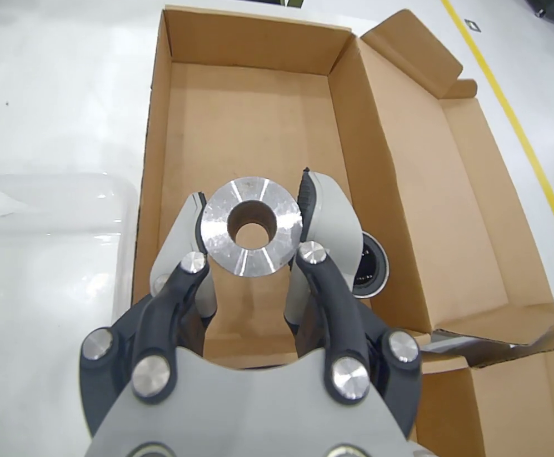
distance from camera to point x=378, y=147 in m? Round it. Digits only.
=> 0.25
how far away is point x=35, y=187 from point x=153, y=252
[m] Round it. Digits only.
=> 0.13
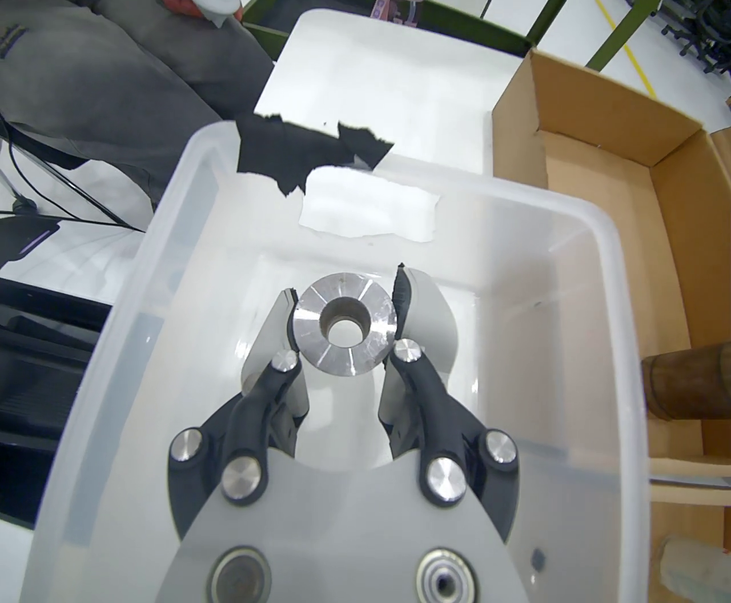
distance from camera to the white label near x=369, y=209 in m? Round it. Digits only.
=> 0.15
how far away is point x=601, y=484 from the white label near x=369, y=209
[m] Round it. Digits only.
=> 0.16
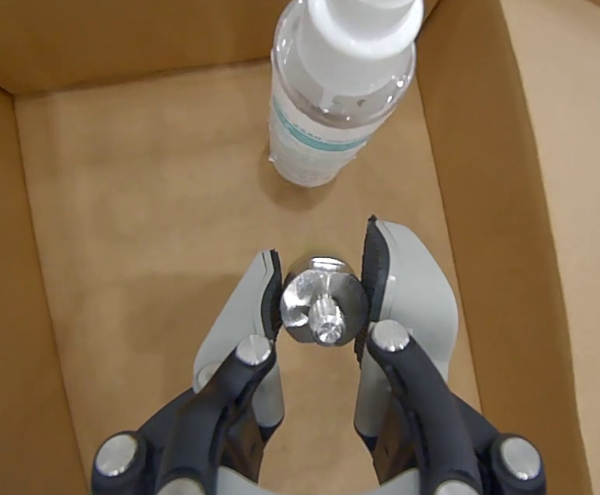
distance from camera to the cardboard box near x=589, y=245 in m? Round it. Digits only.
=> 0.14
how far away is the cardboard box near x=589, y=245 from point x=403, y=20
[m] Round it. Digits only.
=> 0.13
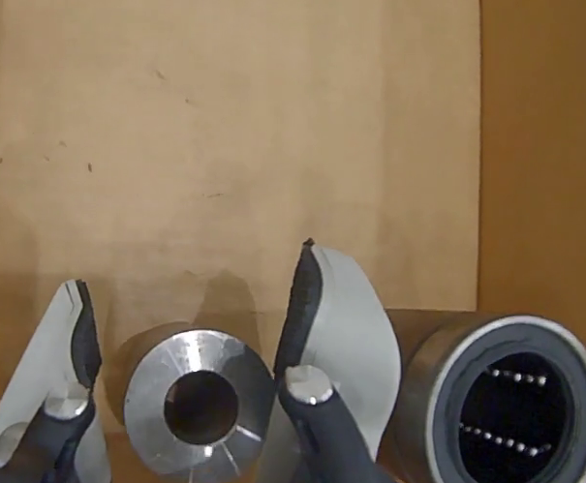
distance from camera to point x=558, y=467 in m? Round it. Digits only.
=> 0.12
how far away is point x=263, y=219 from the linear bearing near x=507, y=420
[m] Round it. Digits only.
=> 0.10
